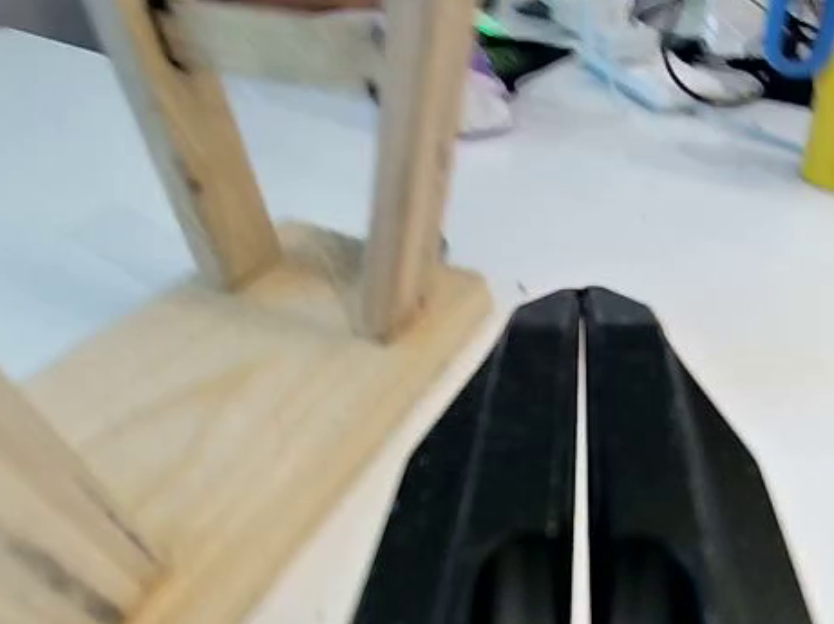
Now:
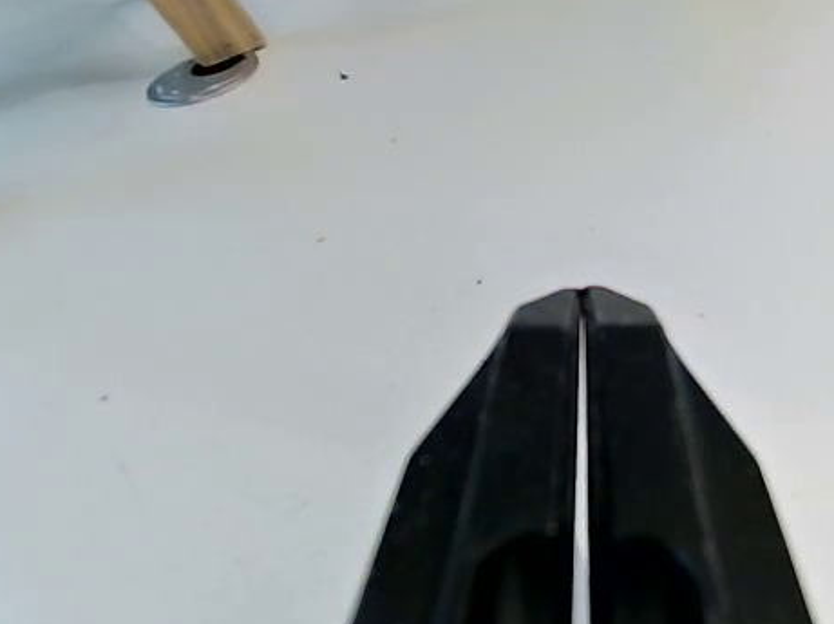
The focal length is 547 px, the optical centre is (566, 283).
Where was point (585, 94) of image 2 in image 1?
[725, 360]
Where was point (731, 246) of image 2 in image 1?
out of view
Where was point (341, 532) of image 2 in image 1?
out of view
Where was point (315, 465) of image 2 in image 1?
out of view
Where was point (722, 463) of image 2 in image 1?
on the gripper
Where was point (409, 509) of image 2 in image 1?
on the gripper
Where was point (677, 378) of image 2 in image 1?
on the gripper
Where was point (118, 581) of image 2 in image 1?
out of view
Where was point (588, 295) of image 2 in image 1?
on the gripper
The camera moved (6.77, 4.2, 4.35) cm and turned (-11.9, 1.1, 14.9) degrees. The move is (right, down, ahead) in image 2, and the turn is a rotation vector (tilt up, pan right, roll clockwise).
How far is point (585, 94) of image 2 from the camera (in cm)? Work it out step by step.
In image 1: (725, 360)
Lens distortion: small
With the camera's turn undone = (725, 360) rotated by (11.9, -1.1, -14.9) degrees = (713, 205)
Disparity in x = 713 − 585 = 128 px
Pixels from centre = 713 − 566 = 147 px
Depth = (focal length × move right − pixels from centre × move ahead) / disparity = (547 × 6.77 − 147 × 4.35) / 128 = (3703.19 − 639.45) / 128 = 3063.74 / 128 = 23.9 cm
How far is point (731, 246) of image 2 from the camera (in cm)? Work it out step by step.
In image 1: out of view, so can't triangulate
Depth by eye ≈ 16.9 cm
